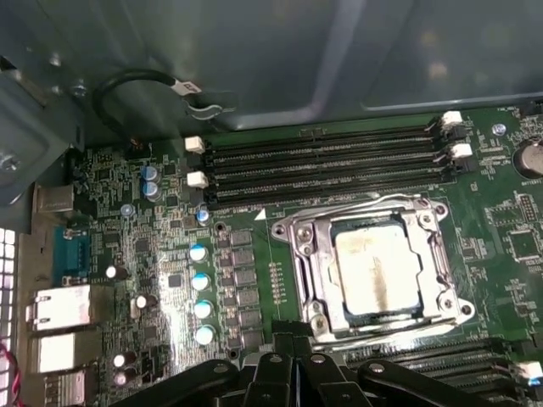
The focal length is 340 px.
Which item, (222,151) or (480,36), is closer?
(480,36)

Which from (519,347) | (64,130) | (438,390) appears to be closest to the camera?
(438,390)

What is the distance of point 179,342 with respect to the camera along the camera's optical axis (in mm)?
172

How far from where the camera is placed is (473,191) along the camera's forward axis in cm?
20.0

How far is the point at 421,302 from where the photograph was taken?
0.176 m

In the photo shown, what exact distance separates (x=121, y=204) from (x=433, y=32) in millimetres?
177

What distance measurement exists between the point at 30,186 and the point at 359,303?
170mm

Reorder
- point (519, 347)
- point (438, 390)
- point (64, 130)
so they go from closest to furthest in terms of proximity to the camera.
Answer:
point (438, 390)
point (64, 130)
point (519, 347)

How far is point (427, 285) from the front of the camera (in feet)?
0.584

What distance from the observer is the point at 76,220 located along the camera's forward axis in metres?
0.177

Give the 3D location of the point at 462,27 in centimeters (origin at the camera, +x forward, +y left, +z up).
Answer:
(14.4, -8.4, 7.9)

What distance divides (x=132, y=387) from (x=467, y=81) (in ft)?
0.788

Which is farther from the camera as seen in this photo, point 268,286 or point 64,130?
point 268,286

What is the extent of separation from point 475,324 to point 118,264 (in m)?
0.196

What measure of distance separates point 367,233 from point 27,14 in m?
0.170

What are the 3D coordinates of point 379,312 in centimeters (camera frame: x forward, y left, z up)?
(17.4, -5.7, -5.4)

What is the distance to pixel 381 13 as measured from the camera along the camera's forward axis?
0.132 m

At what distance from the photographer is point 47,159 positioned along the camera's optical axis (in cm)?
13.9

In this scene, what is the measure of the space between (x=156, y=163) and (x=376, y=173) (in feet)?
0.424

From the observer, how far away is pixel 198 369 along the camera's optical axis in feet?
0.336

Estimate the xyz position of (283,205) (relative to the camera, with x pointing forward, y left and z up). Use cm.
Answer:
(19.3, -0.8, 0.2)

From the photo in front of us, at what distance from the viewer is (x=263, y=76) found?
16.4 cm

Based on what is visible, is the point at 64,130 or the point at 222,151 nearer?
the point at 64,130
